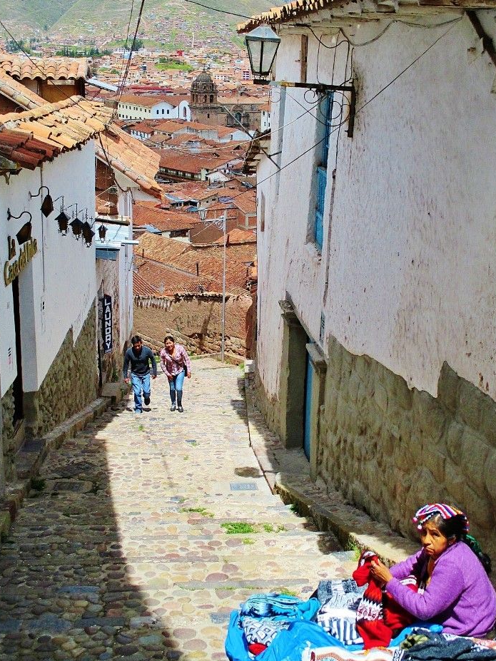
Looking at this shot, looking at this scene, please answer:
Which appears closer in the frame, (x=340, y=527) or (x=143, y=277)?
(x=340, y=527)

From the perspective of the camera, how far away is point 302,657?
13.8 ft

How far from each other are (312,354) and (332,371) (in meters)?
0.69

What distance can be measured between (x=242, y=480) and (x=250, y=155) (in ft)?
22.7

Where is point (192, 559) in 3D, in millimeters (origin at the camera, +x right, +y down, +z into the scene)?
(-428, 1763, 6691)

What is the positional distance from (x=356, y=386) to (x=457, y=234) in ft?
8.74

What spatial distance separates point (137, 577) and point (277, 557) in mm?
1130

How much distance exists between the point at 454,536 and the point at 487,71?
255cm

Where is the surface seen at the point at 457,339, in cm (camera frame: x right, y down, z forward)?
(127, 5, 526)

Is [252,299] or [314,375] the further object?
[252,299]

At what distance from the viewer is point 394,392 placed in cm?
654

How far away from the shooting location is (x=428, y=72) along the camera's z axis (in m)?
5.82

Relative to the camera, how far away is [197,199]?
66967mm

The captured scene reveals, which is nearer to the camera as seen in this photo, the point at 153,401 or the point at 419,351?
the point at 419,351

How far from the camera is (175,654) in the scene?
4870 mm

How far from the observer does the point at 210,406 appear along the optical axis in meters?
16.7

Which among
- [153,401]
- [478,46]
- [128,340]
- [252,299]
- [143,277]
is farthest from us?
[143,277]

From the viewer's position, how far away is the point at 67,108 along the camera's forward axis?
13364 millimetres

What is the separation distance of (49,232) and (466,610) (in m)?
8.12

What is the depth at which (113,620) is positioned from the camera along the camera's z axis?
17.5ft

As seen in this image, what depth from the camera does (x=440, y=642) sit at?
3.85m

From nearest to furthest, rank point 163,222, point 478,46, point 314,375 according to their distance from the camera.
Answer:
point 478,46
point 314,375
point 163,222

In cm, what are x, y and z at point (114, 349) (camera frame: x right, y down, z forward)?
(-298, 43, 1951)
